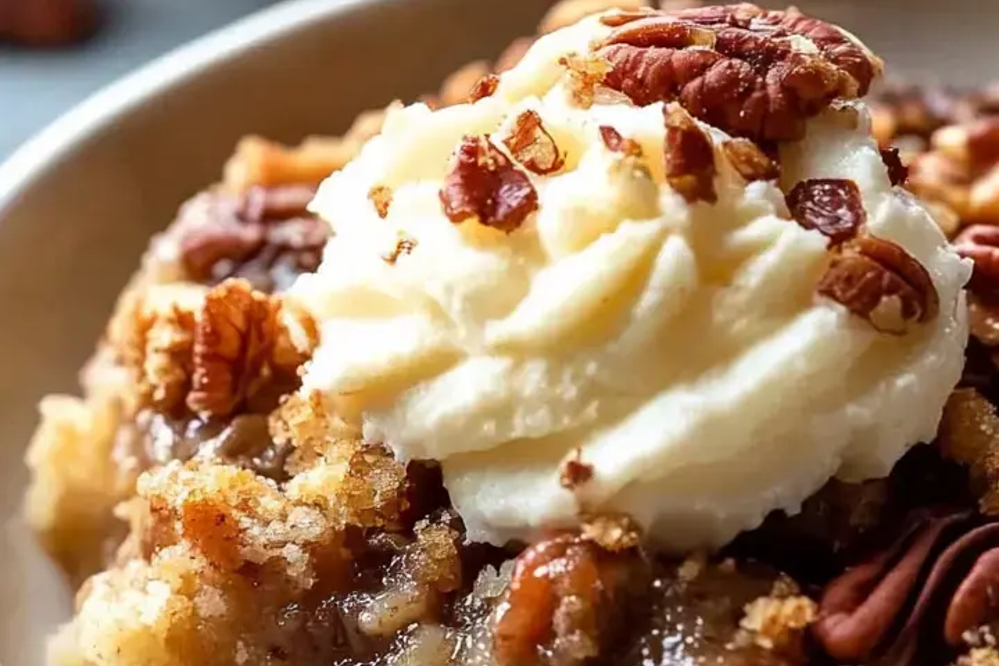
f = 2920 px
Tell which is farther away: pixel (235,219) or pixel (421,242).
pixel (235,219)
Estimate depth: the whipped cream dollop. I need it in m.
0.267
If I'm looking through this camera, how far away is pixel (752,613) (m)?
0.264
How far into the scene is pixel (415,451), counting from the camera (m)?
0.274
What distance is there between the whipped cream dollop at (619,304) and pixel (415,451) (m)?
0.025
